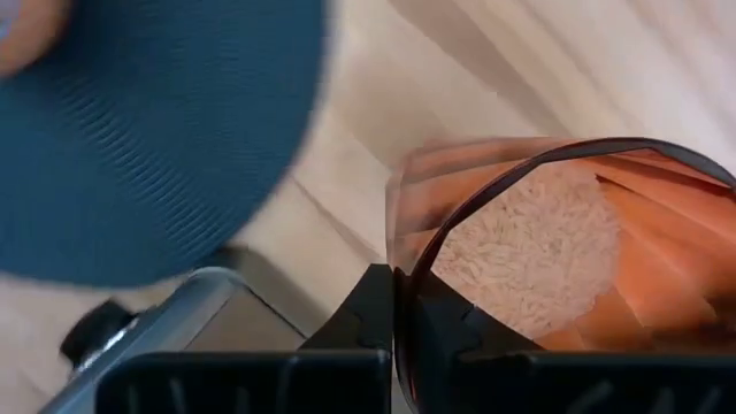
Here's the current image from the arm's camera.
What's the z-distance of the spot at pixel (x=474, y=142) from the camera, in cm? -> The camera is separated from the spot at pixel (x=474, y=142) by 22.6 cm.
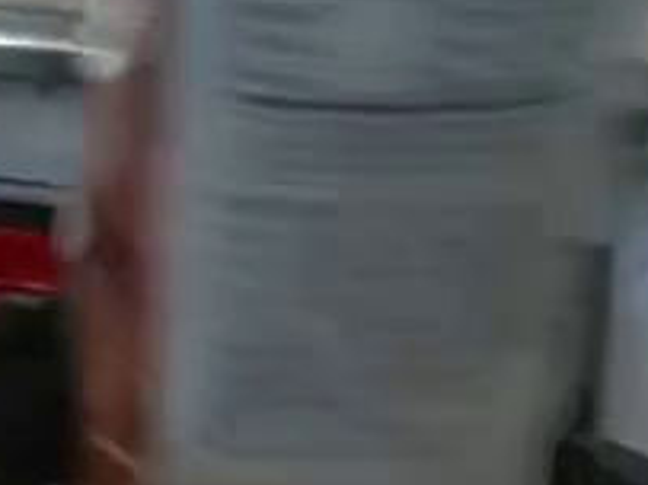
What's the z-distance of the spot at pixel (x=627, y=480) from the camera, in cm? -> The camera is separated from the spot at pixel (x=627, y=480) by 9.7 cm.
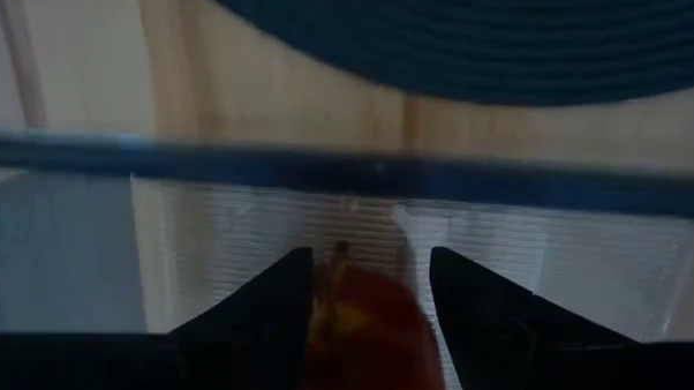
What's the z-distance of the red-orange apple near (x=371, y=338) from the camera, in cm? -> The camera is separated from the red-orange apple near (x=371, y=338) by 11.5 cm.
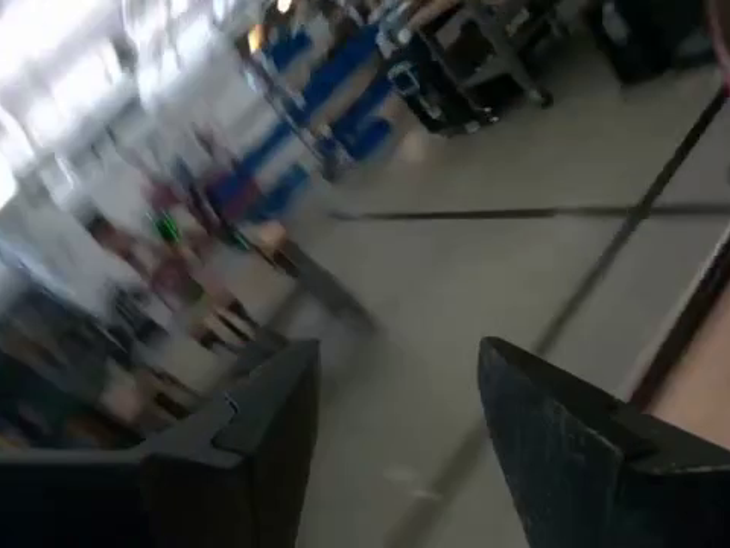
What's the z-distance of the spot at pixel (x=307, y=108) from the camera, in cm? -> The camera is separated from the spot at pixel (x=307, y=108) by 471.0 cm.
